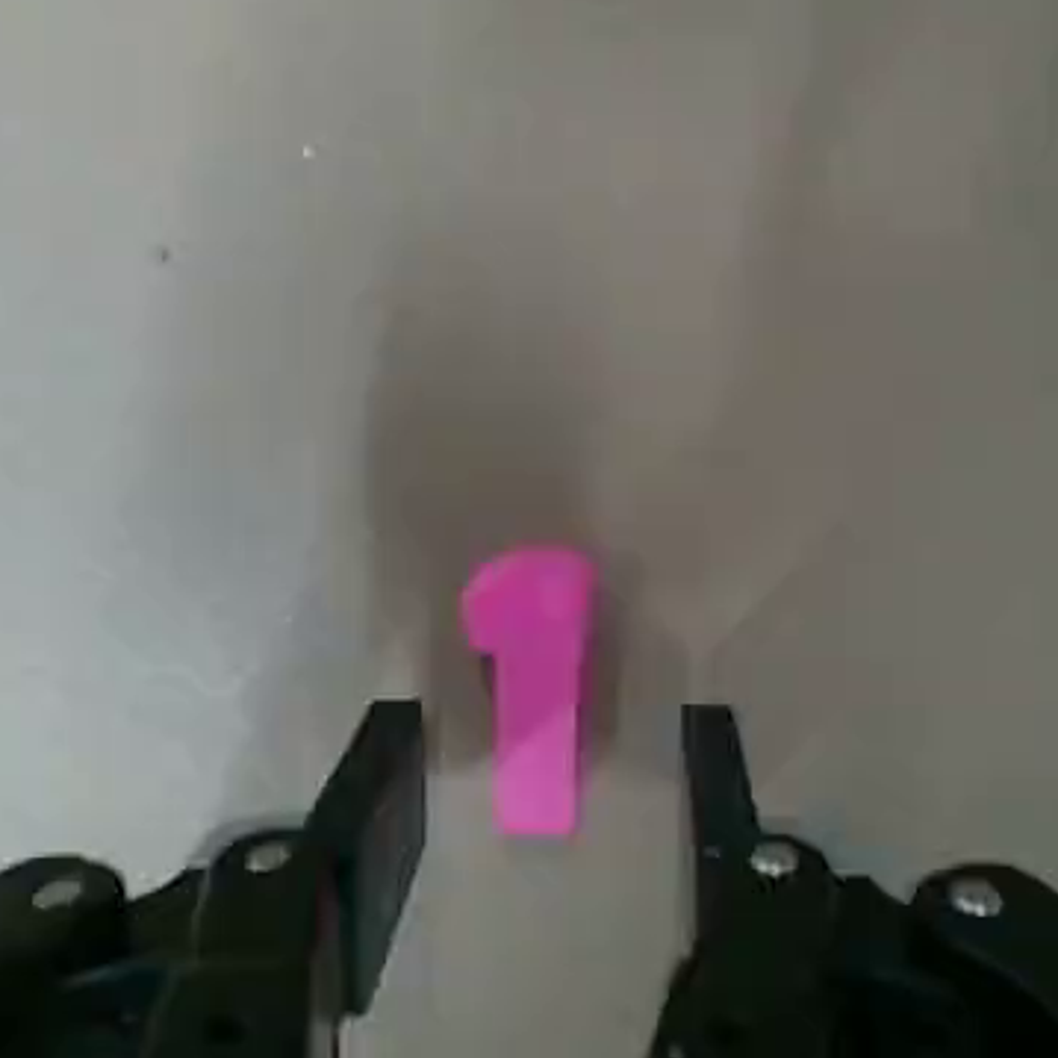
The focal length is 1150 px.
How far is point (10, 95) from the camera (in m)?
0.151
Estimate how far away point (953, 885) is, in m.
0.103
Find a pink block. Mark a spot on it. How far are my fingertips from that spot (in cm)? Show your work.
Where the fingertips would meet: pixel (554, 761), depth ≈ 15.6 cm
Pink block: pixel (529, 596), depth ≈ 14.9 cm
Forward = object depth − fingertip depth = 14.9 − 15.6 = -0.7 cm
Right of the fingertips ≈ -0.3 cm
Down from the fingertips ≈ -2.4 cm
Total distance = √(forward² + right² + down²) = √((-0.7)² + (-0.3)² + (-2.4)²) = 2.5 cm
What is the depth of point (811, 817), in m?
0.164
